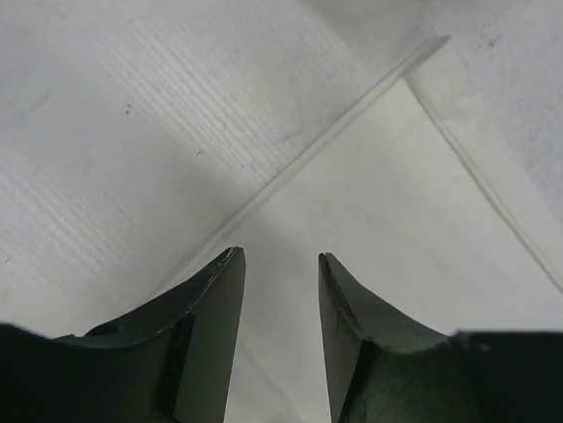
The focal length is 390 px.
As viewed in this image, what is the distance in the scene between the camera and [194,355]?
0.269 feet

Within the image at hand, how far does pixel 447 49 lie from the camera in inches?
8.69

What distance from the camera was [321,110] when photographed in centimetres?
20.8

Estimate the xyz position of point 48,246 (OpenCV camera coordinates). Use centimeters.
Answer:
(-11.1, 1.7, 18.6)

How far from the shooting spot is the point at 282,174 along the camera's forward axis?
0.683ft

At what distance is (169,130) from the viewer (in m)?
0.19

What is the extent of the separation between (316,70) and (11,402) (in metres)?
0.20

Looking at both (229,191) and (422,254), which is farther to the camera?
(422,254)

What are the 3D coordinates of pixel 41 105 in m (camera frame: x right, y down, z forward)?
(-0.108, -0.048, 0.177)

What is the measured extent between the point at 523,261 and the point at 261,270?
181 millimetres

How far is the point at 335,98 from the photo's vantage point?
0.686 ft

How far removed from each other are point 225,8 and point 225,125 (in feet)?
0.18

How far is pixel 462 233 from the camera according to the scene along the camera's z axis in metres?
0.24

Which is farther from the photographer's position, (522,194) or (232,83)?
(522,194)

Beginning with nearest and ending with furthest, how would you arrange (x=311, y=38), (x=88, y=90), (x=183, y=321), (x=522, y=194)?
(x=183, y=321), (x=88, y=90), (x=311, y=38), (x=522, y=194)

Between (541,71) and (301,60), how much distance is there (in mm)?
159

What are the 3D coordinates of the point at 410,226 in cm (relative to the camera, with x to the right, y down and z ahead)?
(7.8, 0.9, 23.1)

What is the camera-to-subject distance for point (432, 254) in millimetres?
238

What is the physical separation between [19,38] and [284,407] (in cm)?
23.1

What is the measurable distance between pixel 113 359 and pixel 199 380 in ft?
0.15

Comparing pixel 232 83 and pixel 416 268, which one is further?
pixel 416 268

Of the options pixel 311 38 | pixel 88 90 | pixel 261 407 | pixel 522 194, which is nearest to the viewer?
pixel 88 90

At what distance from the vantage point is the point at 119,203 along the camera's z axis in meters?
0.19
